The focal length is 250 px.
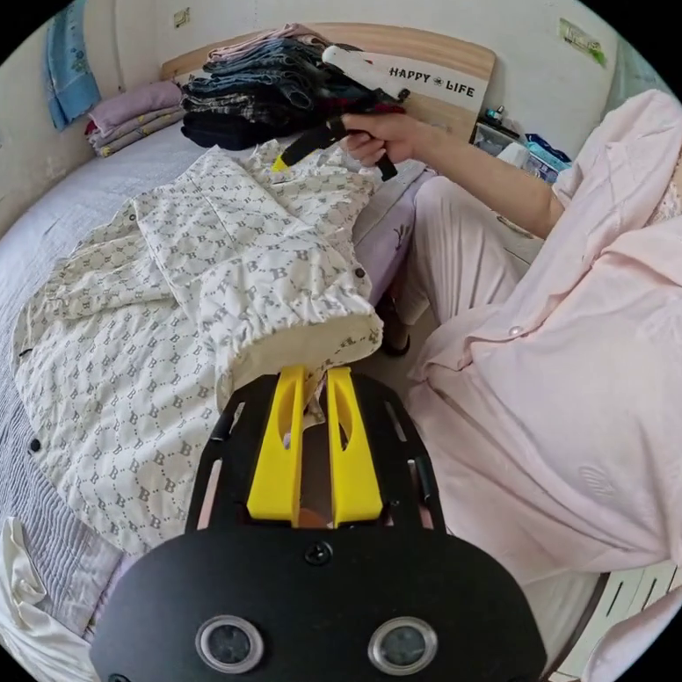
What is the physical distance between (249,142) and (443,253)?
69.8 cm

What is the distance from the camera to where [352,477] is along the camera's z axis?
0.067 meters

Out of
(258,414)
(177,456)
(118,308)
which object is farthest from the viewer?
(118,308)

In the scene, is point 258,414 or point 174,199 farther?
point 174,199

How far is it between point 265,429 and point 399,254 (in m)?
0.468

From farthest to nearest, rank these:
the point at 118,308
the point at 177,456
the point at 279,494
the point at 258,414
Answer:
the point at 118,308
the point at 177,456
the point at 258,414
the point at 279,494

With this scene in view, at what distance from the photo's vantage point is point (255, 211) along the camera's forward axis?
0.353 meters

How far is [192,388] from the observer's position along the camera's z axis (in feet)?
0.762

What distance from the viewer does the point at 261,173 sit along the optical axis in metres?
0.457

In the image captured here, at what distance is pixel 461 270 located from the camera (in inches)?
16.20

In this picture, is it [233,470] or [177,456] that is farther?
[177,456]

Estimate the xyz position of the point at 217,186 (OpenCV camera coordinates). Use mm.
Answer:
(-231, -302, 391)

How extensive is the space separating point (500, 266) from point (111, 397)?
60.8 cm

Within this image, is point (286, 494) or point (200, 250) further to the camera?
point (200, 250)

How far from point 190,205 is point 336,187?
0.257 metres

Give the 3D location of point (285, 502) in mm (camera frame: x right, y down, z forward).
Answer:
(-15, 44, 58)

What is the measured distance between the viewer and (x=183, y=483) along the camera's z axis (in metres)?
0.184

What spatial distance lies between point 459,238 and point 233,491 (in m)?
0.487

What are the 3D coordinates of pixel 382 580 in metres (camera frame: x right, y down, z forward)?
(0.010, 0.050, 0.037)

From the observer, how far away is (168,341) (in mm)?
253

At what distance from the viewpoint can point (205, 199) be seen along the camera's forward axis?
362 millimetres

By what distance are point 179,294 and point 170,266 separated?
0.056 m

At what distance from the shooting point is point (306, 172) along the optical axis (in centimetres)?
43.6
